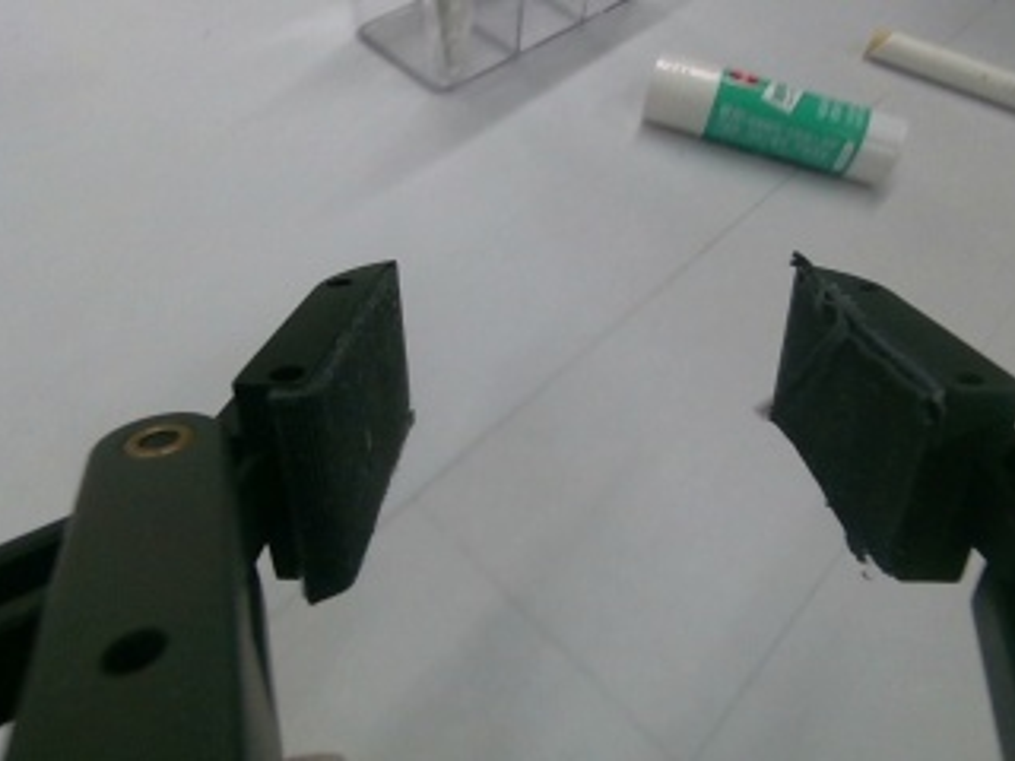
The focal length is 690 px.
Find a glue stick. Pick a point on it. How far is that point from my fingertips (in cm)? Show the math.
Where the fingertips would meet: at (579, 351), depth ≈ 10.8 cm
Glue stick: at (746, 112), depth ≈ 25.5 cm
Ahead = object depth - fingertip depth = 25.5 - 10.8 = 14.7 cm
Right of the fingertips ≈ 6.9 cm
Down from the fingertips ≈ -9.5 cm
Distance = √(ahead² + right² + down²) = √(14.7² + 6.9² + (-9.5)²) = 18.8 cm
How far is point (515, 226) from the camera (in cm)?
24.1
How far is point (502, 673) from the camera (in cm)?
16.4
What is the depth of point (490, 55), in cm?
28.0
